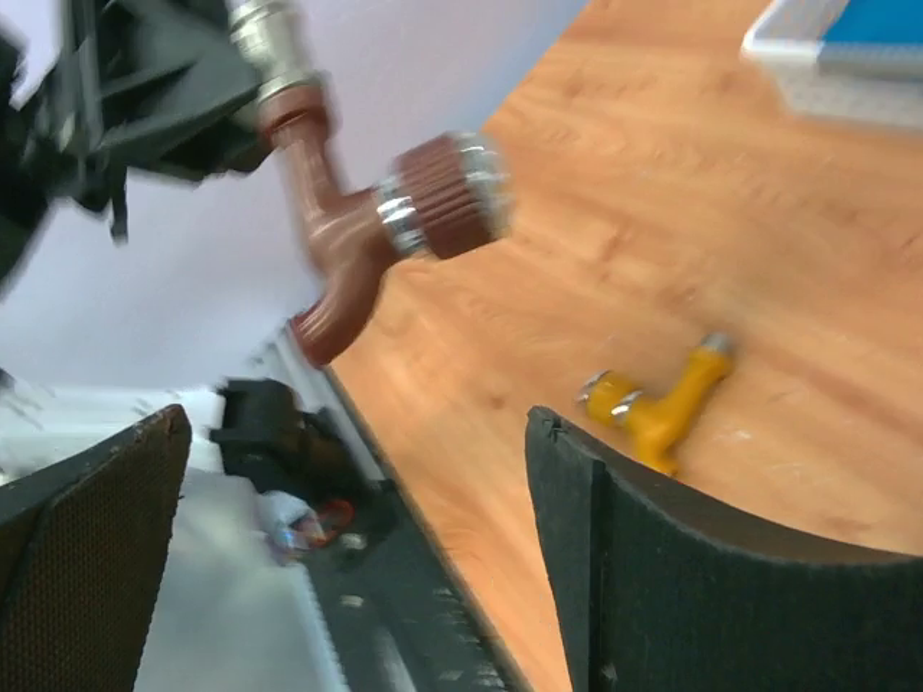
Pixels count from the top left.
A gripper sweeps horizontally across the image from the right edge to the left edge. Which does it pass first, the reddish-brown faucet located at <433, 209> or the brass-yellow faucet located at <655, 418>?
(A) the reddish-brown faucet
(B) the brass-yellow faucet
(B) the brass-yellow faucet
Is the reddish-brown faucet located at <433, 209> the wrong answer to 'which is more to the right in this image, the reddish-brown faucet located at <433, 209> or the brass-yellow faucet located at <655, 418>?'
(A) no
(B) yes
(B) yes
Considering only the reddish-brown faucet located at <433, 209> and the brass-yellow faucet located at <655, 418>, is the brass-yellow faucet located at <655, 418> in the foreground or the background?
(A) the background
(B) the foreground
(A) the background
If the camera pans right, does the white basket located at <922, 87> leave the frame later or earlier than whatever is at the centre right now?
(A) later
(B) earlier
(A) later
